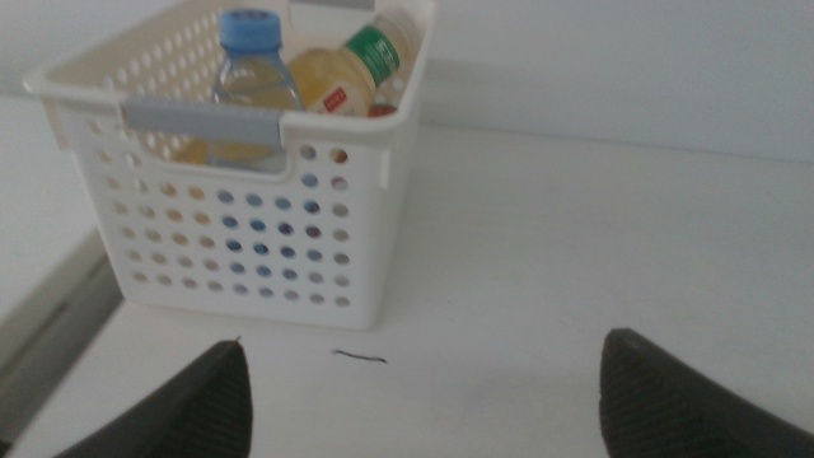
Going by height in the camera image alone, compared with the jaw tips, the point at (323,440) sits lower.
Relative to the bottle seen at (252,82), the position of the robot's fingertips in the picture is lower.
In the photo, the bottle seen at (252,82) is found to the left of the gripper.
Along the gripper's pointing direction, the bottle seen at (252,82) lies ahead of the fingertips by 22.2 cm.
